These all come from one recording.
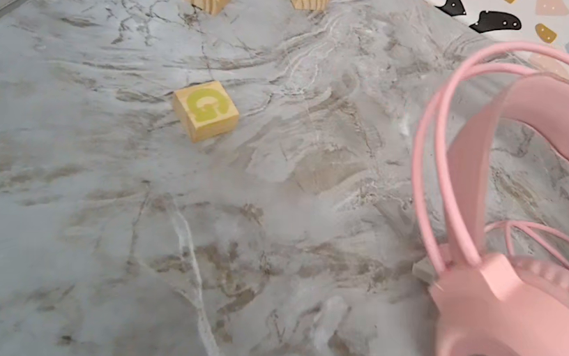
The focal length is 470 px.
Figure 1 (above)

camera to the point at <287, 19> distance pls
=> The z-distance from the camera to the point at <287, 19> is 384 mm.
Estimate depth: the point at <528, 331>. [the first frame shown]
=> In camera coordinates, the point at <528, 331> has a depth of 181 mm.
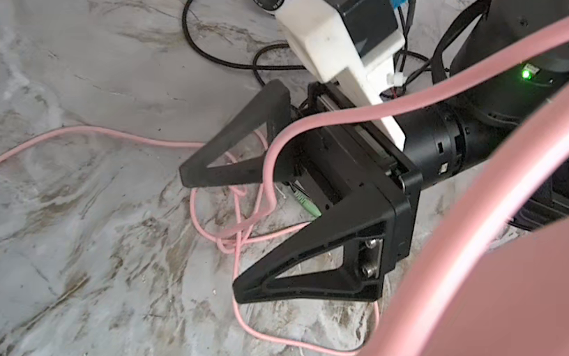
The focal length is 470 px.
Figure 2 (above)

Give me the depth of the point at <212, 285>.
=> The distance between the lens and the point at <212, 285> is 433 mm.
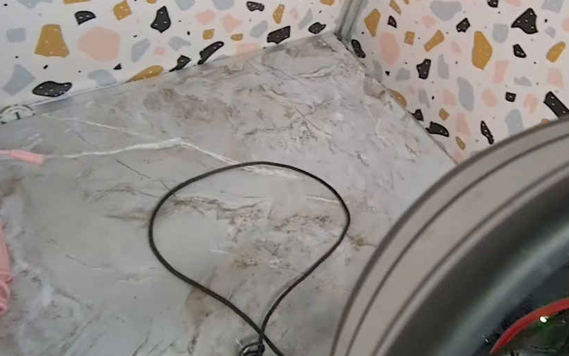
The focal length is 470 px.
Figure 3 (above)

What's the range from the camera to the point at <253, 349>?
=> The point at <253, 349> appears at a camera distance of 554 mm.
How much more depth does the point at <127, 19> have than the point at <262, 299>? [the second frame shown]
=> The point at <127, 19> is farther from the camera than the point at <262, 299> by 260 mm.
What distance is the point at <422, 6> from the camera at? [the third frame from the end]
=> In camera coordinates, the point at <422, 6> has a depth of 463 mm.
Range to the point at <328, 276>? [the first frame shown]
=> The point at <328, 276> sits 270 mm from the camera.
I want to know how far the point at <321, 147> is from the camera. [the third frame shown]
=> The point at <321, 147> lies at roughly 767 mm from the camera.
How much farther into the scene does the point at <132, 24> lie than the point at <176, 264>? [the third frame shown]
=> The depth of the point at <132, 24> exceeds that of the point at <176, 264> by 112 mm.
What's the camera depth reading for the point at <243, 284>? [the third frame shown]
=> The range from the camera to the point at <243, 284> is 602 mm.
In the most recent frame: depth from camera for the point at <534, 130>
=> Seen from the camera, the point at <534, 130> lies at a depth of 74 mm.
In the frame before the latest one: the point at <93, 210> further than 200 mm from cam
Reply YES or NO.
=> YES
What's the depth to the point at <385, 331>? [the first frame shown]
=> Seen from the camera, the point at <385, 331> lies at a depth of 262 mm.
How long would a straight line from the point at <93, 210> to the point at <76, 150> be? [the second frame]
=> Straight-line distance, the point at <93, 210> to the point at <76, 150>: 54 mm.
